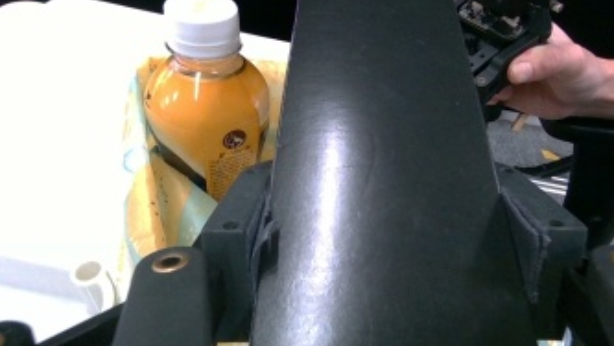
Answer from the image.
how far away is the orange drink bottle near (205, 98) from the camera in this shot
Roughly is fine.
Close to 18 centimetres.

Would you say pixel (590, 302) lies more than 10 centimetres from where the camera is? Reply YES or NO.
NO

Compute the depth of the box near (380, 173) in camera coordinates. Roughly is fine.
9 centimetres from the camera.

